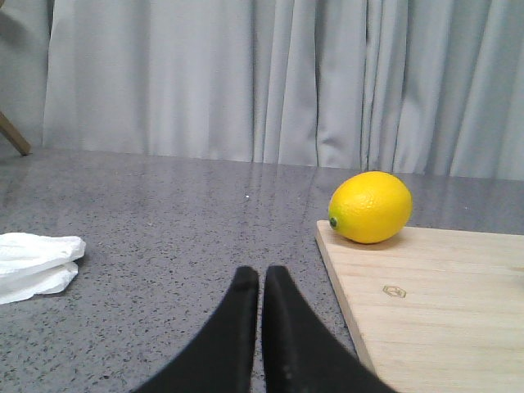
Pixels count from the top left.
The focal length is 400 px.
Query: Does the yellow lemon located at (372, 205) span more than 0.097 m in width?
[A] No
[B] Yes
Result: A
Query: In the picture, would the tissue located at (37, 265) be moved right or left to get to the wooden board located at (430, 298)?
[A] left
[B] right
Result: B
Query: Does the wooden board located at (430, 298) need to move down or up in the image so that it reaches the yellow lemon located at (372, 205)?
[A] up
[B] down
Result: A
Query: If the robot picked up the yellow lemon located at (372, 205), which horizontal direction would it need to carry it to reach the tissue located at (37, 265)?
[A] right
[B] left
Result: B
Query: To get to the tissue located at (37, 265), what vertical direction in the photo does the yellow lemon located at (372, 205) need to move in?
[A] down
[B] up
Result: A
